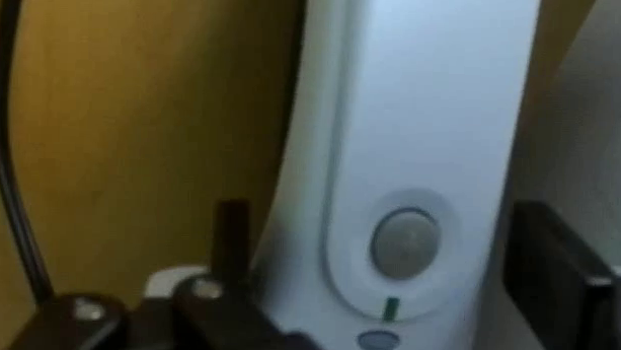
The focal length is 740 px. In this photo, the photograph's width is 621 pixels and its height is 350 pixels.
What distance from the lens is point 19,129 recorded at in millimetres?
183

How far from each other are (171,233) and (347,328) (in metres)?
0.066

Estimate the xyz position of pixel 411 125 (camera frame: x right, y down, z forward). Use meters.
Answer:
(0.020, -0.010, 0.151)

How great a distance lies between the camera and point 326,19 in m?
0.150

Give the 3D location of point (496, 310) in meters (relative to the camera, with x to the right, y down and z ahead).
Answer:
(0.058, 0.043, 0.241)

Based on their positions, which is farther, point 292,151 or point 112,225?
point 112,225

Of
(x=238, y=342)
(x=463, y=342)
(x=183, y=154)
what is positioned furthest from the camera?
(x=183, y=154)

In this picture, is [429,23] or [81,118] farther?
[81,118]

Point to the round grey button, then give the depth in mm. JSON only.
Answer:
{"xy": [405, 243], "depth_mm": 156}

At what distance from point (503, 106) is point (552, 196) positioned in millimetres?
88

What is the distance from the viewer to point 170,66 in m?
0.189

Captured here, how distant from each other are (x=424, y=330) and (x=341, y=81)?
5.8 centimetres

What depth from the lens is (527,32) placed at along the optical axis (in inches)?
6.25

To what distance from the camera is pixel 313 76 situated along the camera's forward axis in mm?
150

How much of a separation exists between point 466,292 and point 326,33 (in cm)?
6.4

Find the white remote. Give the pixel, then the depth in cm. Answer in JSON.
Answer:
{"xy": [431, 66], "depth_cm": 15.0}

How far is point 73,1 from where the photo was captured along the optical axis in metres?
0.177

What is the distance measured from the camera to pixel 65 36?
179 millimetres

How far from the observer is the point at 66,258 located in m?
0.197
